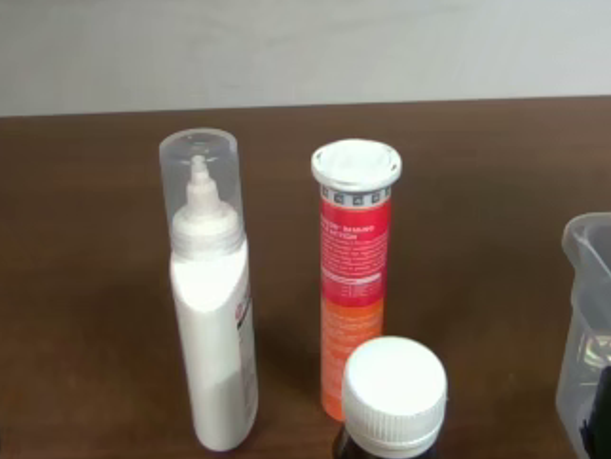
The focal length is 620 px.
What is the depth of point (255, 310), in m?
0.369
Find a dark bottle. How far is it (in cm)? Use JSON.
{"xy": [395, 380], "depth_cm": 17.6}
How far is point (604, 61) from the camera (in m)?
0.613
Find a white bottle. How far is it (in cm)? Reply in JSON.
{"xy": [209, 260], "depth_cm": 24.3}
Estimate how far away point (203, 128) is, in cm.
59.3
